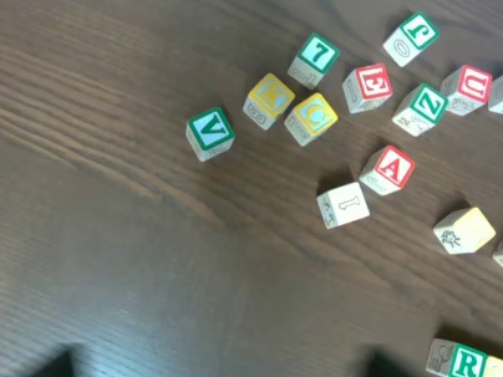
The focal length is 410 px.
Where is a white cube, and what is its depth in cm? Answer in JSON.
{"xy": [341, 203], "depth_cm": 33.5}
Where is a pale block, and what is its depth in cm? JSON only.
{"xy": [462, 230], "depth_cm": 34.5}
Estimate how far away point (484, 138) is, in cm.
39.3
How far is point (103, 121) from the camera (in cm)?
35.2
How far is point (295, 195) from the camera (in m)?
0.363
